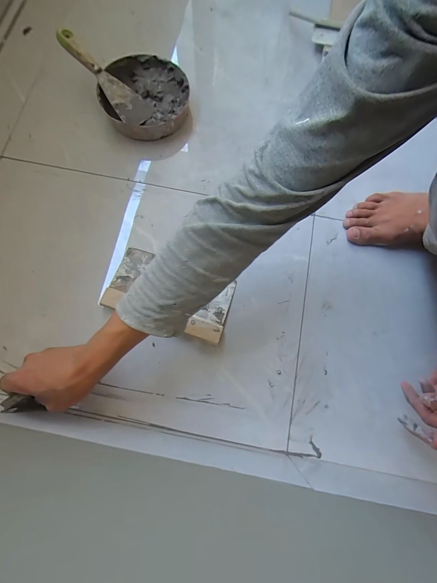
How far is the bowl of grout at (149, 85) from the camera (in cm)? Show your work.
Opposite edges: (96, 95), (189, 95)
Real span parallel to the image plane ~ 18.2 cm
Span in pixels = 189 - 96 = 93 px
Focal length ~ 250 px
Depth = focal length * real span / span in pixels = 250 * 18.2 / 93 = 48.9 cm
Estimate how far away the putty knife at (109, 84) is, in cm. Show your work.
Opposite edges: (56, 30), (150, 117)
Real span parallel to the image plane ~ 24.0 cm
Span in pixels = sqrt((150 - 56)**2 + (117 - 30)**2) = 128 px
Depth = focal length * real span / span in pixels = 250 * 24.0 / 128 = 46.9 cm
